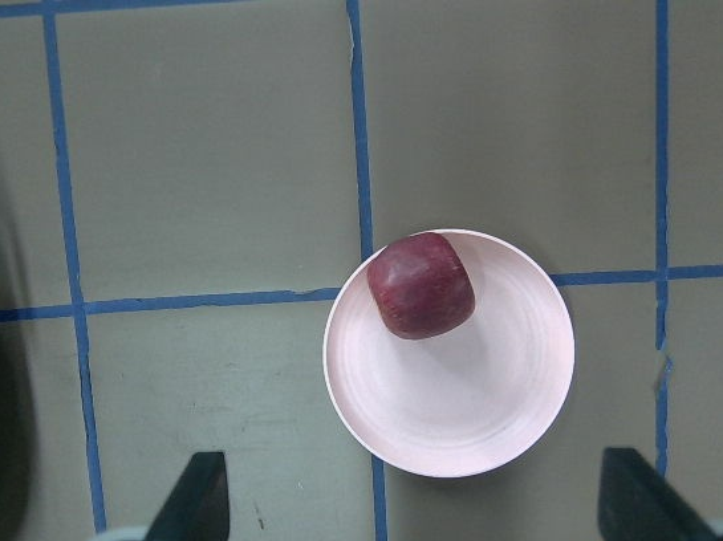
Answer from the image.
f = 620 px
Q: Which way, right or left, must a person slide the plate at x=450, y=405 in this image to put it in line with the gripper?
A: left
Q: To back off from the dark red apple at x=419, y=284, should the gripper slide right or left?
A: left
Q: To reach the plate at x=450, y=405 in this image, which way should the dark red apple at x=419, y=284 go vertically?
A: down
